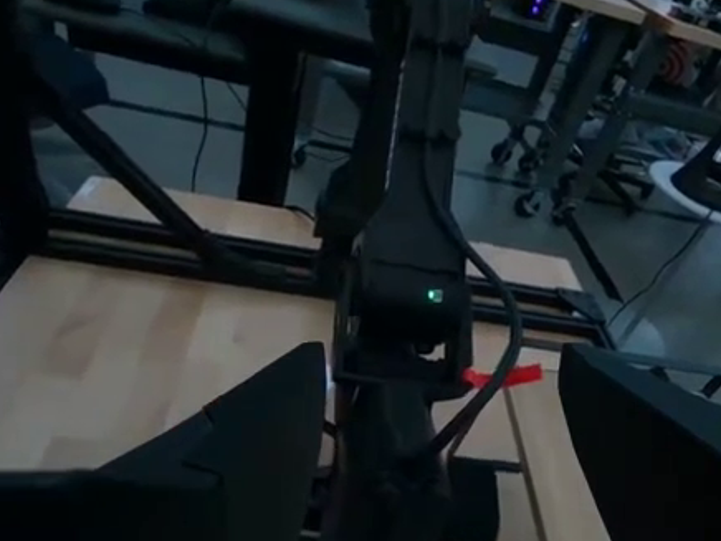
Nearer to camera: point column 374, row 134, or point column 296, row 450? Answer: point column 296, row 450
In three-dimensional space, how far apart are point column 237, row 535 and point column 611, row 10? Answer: around 2.41m
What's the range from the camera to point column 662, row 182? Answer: around 1.64m
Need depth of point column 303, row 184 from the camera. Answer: around 2.38m
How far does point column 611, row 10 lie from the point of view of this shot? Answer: around 2.01m
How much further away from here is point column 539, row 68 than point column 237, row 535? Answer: around 2.69m
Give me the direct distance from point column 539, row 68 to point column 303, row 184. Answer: around 1.42m
